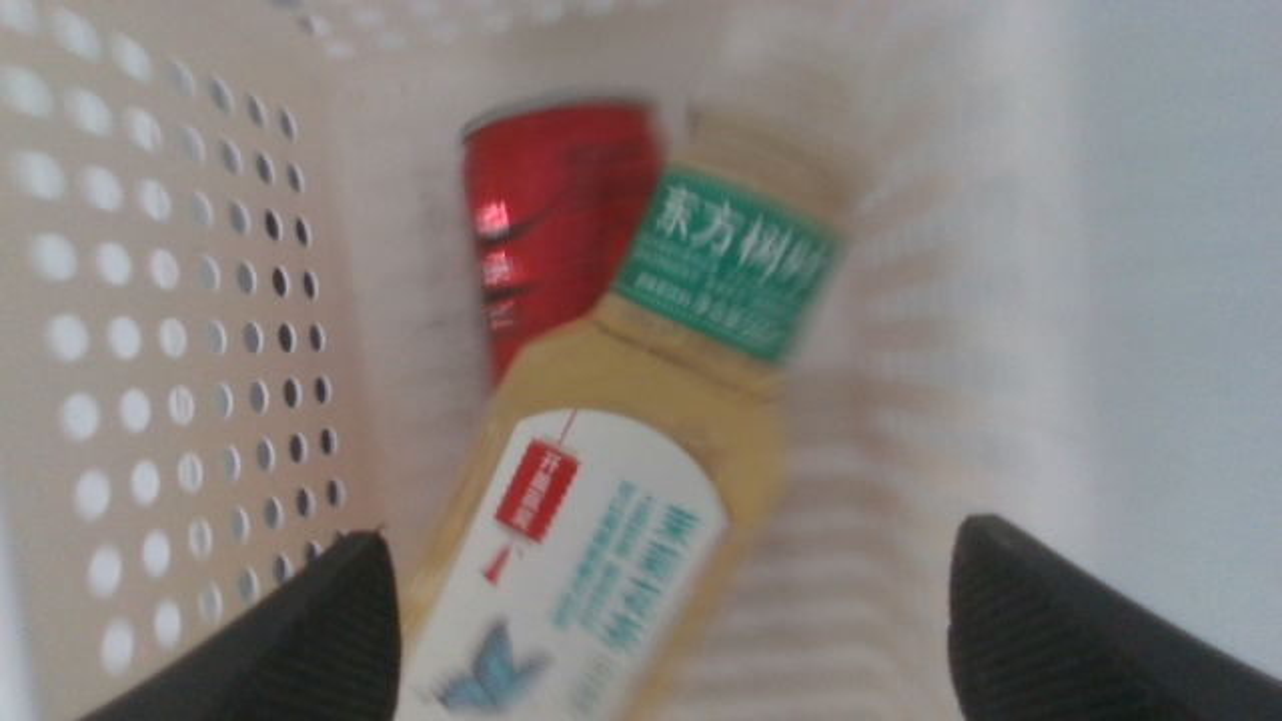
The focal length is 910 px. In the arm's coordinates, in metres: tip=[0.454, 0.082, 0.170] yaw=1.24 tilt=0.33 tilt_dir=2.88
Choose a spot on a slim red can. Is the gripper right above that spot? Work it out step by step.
Slim red can: at (541, 221)
Going straight down, the gripper lands at: (671, 500)
Error right in the picture ≈ -0.032 m
Error up in the picture ≈ 0.065 m
Picture right, in the arm's axes = (cos(yaw), sin(yaw)) = (cos(1.24), sin(1.24)) = (0.325, 0.946)
Picture up, in the arm's axes = (-sin(yaw), cos(yaw)) = (-0.946, 0.325)
Move = error right × picture right + error up × picture up = -0.032 × (0.325, 0.946) + 0.065 × (-0.946, 0.325) = (-0.072, -0.009) m
New position = tip + move = (0.454, 0.082) + (-0.072, -0.009) = (0.382, 0.073) m
Distance to move = √((-0.072)² + (-0.009)²) = 0.073 m
Lined up (within 0.02 m)? 0.073 ≥ 0.02, so no
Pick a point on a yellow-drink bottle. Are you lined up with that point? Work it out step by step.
Yellow-drink bottle: at (623, 499)
Going straight down, the gripper lands at: (671, 500)
Error right in the picture ≈ -0.009 m
Error up in the picture ≈ 0.000 m
Picture right, in the arm's axes = (cos(yaw), sin(yaw)) = (cos(1.24), sin(1.24)) = (0.325, 0.946)
Picture up, in the arm's axes = (-sin(yaw), cos(yaw)) = (-0.946, 0.325)
Move = error right × picture right + error up × picture up = -0.009 × (0.325, 0.946) + 0.000 × (-0.946, 0.325) = (-0.003, -0.009) m
New position = tip + move = (0.454, 0.082) + (-0.003, -0.009) = (0.451, 0.073) m
Distance to move = √((-0.003)² + (-0.009)²) = 0.009 m
Lined up (within 0.02 m)? 0.009 < 0.02, so yes
